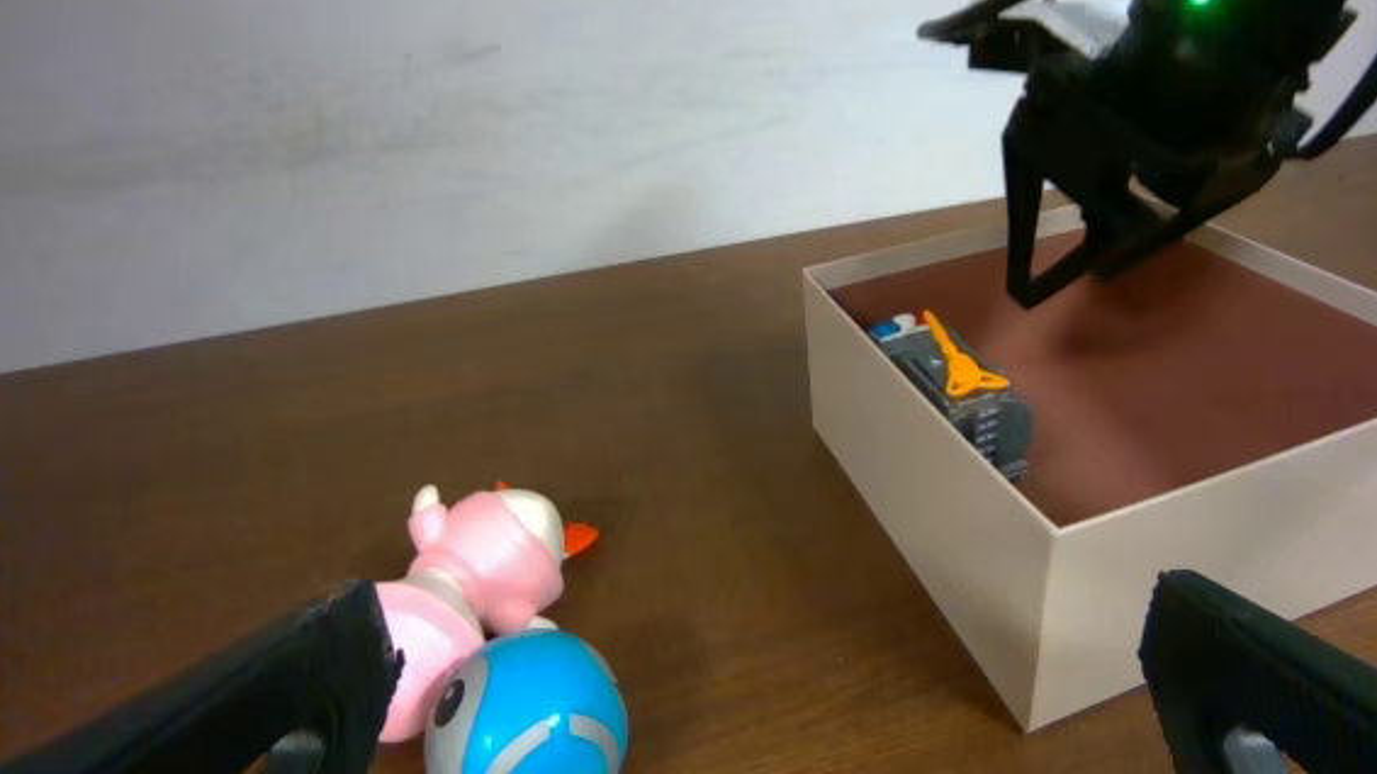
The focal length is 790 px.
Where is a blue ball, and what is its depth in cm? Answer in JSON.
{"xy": [526, 711], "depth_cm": 22.1}
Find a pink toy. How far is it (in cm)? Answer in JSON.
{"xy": [485, 575], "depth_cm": 29.8}
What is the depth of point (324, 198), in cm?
55.7
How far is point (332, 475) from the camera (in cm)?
42.1
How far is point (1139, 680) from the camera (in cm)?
27.1
